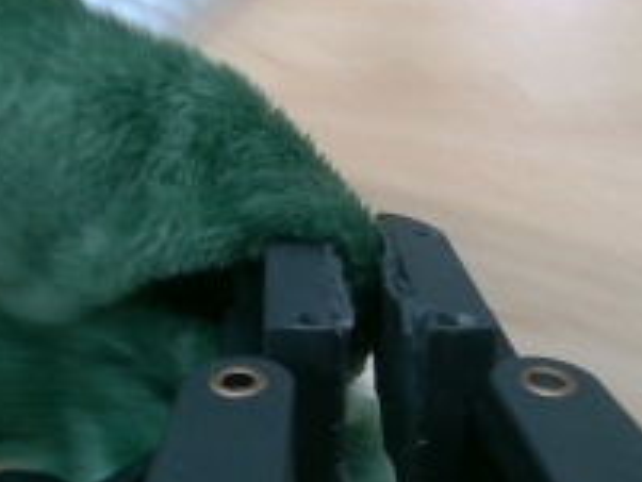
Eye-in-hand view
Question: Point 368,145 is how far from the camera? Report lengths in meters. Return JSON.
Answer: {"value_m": 0.253}

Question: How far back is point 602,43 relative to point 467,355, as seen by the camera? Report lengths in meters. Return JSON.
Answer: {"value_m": 0.177}

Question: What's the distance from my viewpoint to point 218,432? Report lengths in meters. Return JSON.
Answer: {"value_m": 0.062}

